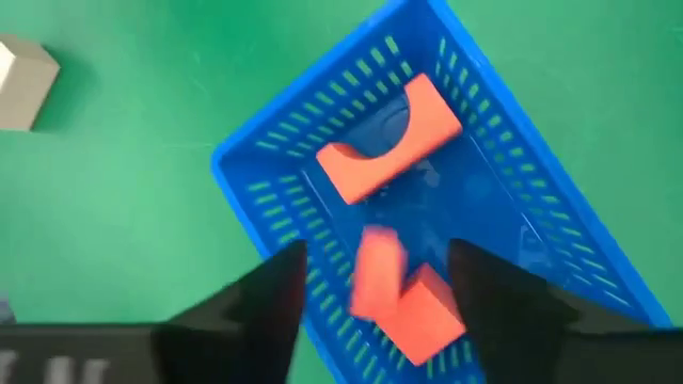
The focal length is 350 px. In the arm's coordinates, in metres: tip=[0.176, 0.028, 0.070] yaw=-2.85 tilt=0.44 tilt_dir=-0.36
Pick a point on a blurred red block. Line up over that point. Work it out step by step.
Blurred red block: pixel (376, 276)
Where the gripper would land: (414, 216)
Error right in the image: about -0.009 m
Error up in the image: about -0.020 m
Image right, in the arm's axes = (cos(yaw), sin(yaw)) = (cos(-2.85), sin(-2.85)) = (-0.958, -0.287)
Image up, in the arm's axes = (-sin(yaw), cos(yaw)) = (0.287, -0.958)
Move = error right * image right + error up * image up = -0.009 * (-0.958, -0.287) + (-0.020) * (0.287, -0.958) = (0.003, 0.022) m
New position = tip + move = (0.176, 0.028) + (0.003, 0.022) = (0.179, 0.050) m
Distance to move = sqrt(0.003^2 + 0.022^2) = 0.022 m
Lined up before the move (within 0.02 m)? 0.022 >= 0.02, so no
